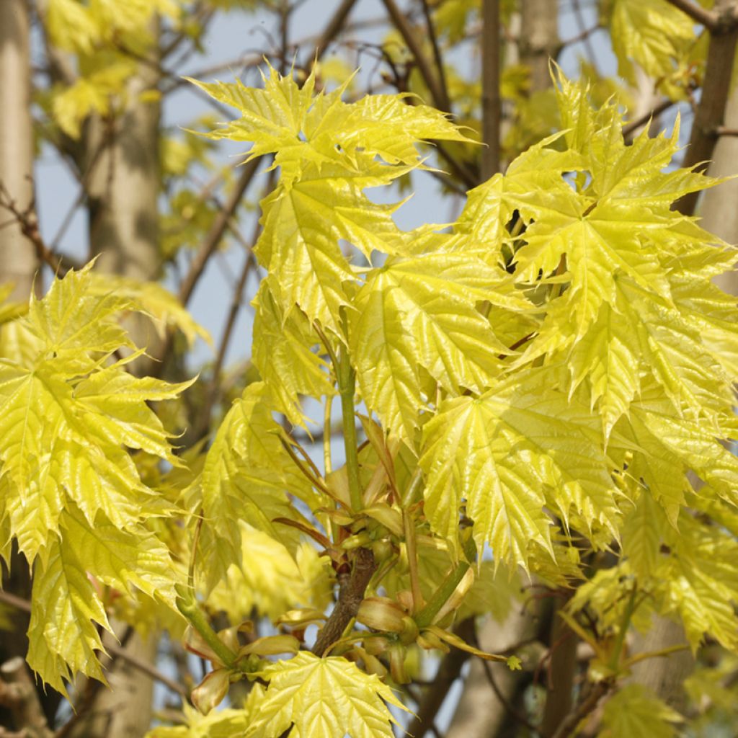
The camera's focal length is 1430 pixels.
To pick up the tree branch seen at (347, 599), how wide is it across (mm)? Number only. 8
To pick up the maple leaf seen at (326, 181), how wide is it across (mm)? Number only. 79
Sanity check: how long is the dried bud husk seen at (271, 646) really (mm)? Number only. 21
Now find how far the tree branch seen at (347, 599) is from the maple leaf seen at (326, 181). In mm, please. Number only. 137
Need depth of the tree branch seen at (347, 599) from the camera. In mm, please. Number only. 471
